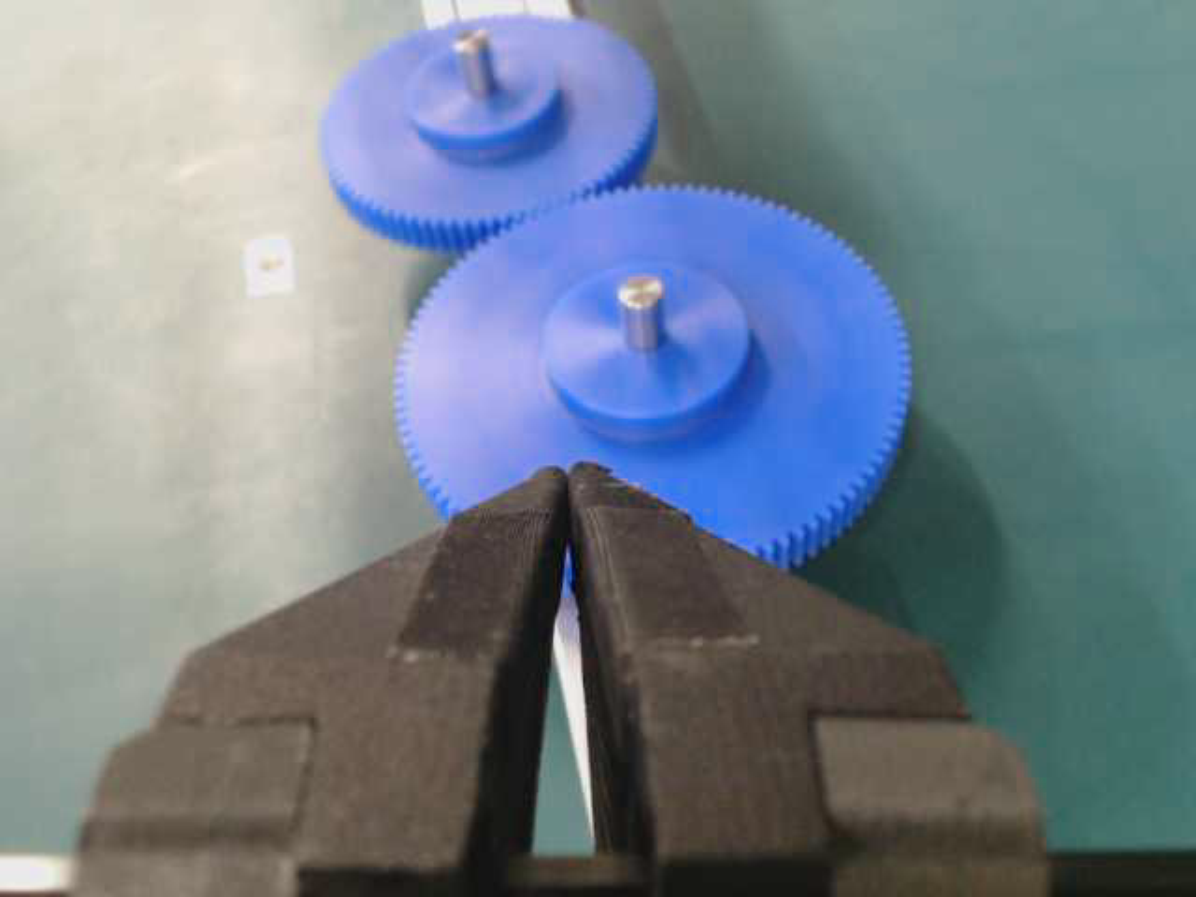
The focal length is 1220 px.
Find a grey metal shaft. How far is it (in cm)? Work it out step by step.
Position in the image: (641, 294)
Edges: (640, 275), (640, 350)
Size in pixels = 350 − 275 = 75 px
Real size ≈ 2.1 cm
Distance from the camera = focal length × real size / size in pixels = 1220 × 2.1 / 75 = 34.2 cm
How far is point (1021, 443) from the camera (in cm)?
38.1
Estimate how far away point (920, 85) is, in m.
0.486
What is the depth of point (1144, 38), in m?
0.489
